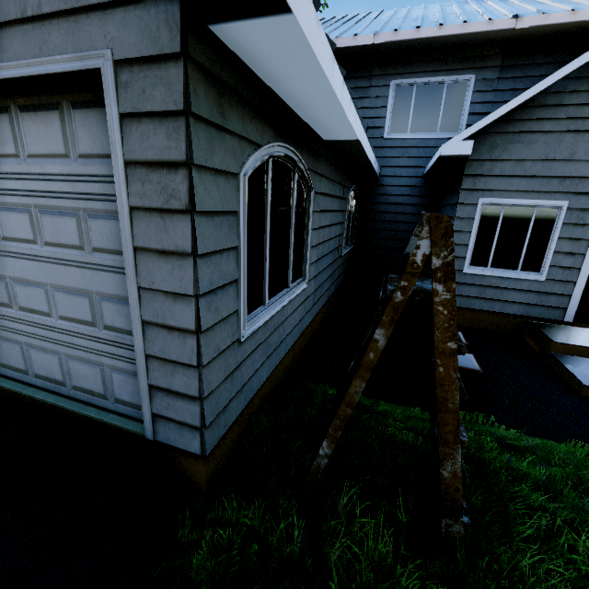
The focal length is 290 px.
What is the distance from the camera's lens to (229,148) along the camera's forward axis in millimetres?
1930

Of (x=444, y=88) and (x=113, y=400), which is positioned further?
(x=444, y=88)

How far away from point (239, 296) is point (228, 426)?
1102 millimetres

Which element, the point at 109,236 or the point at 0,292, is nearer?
the point at 109,236

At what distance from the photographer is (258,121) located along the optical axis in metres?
2.25

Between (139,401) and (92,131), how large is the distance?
201 centimetres

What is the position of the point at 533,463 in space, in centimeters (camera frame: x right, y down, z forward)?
(232, 164, 286)

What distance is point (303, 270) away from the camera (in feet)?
13.5

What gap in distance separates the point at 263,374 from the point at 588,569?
2676mm

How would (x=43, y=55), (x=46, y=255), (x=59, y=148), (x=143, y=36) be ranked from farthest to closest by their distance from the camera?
(x=46, y=255) → (x=59, y=148) → (x=43, y=55) → (x=143, y=36)

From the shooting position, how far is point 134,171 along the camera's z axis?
172 centimetres

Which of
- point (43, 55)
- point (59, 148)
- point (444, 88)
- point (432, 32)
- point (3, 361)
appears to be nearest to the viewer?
point (43, 55)

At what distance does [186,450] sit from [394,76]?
9566 millimetres

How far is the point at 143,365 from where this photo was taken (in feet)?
6.92

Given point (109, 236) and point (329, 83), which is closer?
point (109, 236)

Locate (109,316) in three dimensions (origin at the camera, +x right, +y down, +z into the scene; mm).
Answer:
(-1433, 168, 2287)

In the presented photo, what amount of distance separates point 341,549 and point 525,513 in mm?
1547

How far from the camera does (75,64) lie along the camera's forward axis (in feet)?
5.40

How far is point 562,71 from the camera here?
443 cm

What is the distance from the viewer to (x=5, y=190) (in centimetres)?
229

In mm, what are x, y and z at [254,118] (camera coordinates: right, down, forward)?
(-297, -1309, 2188)

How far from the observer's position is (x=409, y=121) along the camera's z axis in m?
7.98

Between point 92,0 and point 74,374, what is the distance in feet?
8.70
